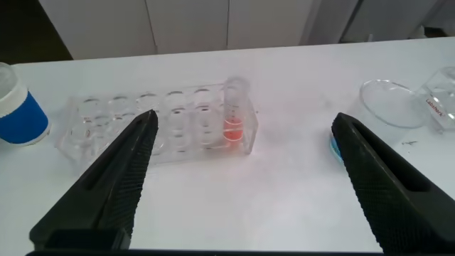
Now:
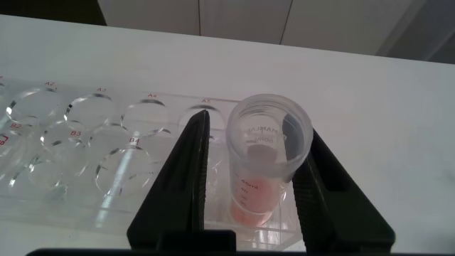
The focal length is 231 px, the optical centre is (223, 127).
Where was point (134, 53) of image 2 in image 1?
[125, 74]
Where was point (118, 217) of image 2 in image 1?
[156, 159]
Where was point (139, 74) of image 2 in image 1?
[135, 86]
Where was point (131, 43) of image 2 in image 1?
[120, 68]
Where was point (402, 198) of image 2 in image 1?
[293, 117]
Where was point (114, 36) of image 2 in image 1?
[106, 66]
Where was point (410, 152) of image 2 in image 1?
[295, 95]
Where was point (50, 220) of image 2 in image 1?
hidden
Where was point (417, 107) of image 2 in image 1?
[298, 72]
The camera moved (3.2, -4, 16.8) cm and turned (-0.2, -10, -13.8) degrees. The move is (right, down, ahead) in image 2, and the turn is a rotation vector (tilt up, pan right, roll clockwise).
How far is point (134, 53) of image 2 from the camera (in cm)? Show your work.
Match in image 1: (125, 74)
Lens distortion: small
With the camera's turn undone = (125, 74) rotated by (0.2, 10, 13.8) degrees = (184, 60)
Parallax in x = 184 - 134 = 50 px
Pixels from centre = 184 - 223 = -39 px
Depth = (focal length * move right - pixels from centre * move ahead) / parallax = (231 * 3.2 - (-39) * 16.8) / 50 = (739.2 - (-655.2)) / 50 = 1394.4 / 50 = 27.9 cm
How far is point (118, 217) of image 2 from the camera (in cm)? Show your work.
Match in image 1: (156, 159)
Lens distortion: small
With the camera's turn undone = (156, 159) rotated by (0.2, 10, 13.8) degrees = (192, 145)
Parallax in x = 192 - 118 = 74 px
Pixels from centre = 192 - 223 = -31 px
Depth = (focal length * move right - pixels from centre * move ahead) / parallax = (231 * 3.2 - (-31) * 16.8) / 74 = (739.2 - (-520.8)) / 74 = 1260 / 74 = 17.0 cm
